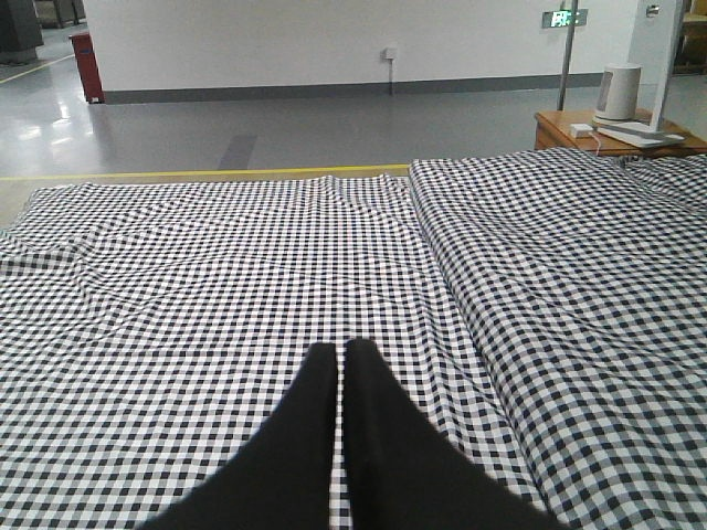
| more distant of pixel 169,445 / pixel 592,511 | pixel 169,445 |
| pixel 547,159 depth from viewpoint | 135.0 cm |
| pixel 458,343 depth from viewpoint | 84.4 cm |
| pixel 662,281 range from camera | 82.4 cm |
| camera range to pixel 137,208 | 138.5 cm |
| lens-to-pixel 111,457 distance | 66.9 cm |
